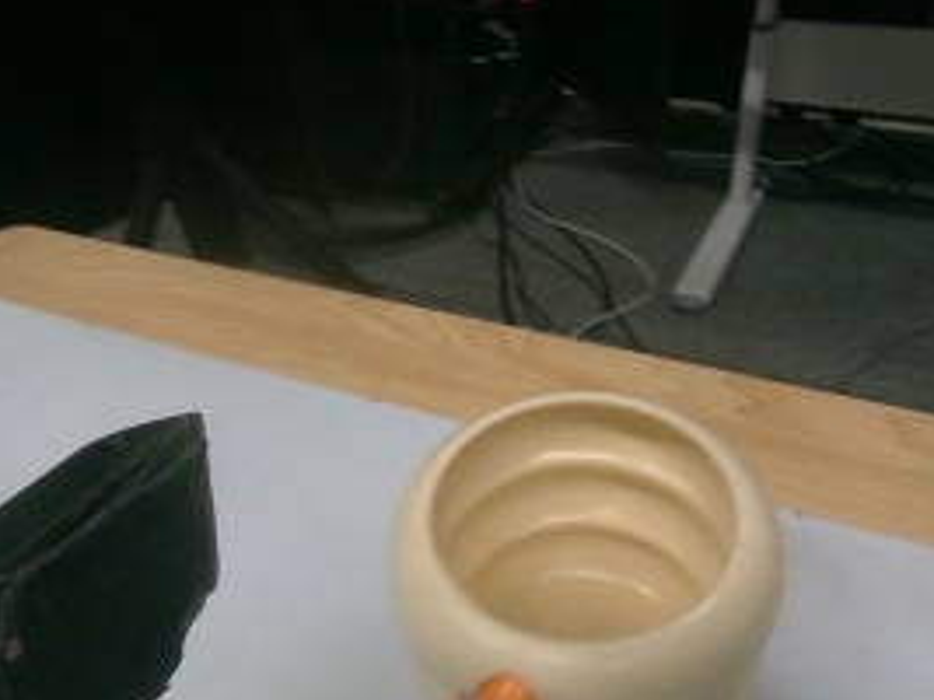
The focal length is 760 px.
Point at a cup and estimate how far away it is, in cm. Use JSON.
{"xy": [592, 565], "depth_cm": 26.4}
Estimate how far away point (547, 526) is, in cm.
25.5
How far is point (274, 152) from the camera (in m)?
1.544
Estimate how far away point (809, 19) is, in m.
1.356
